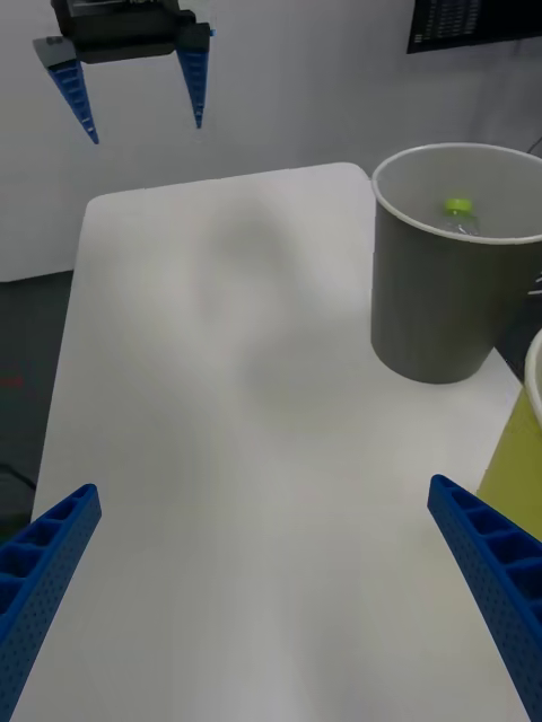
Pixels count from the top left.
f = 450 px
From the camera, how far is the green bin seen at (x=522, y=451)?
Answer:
30.1 centimetres
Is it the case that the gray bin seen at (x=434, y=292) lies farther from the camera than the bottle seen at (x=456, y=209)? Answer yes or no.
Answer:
No
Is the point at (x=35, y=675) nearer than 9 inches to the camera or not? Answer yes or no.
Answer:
No
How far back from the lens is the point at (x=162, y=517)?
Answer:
46.7 centimetres
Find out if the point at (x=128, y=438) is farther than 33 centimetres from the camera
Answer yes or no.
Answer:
Yes
